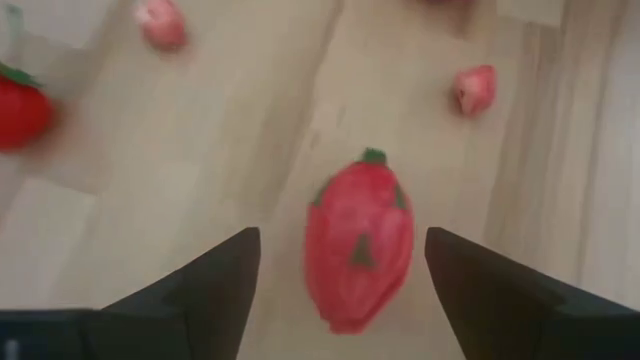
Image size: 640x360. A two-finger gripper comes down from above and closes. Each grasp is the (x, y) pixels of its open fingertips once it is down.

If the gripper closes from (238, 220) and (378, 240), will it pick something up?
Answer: No

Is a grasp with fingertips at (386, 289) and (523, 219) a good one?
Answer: No

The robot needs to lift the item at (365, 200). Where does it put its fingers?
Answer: [[283, 228], [422, 256]]

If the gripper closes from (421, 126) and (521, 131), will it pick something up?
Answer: No

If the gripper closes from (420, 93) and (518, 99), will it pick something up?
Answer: Yes

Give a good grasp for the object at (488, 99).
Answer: [[435, 99], [503, 93]]

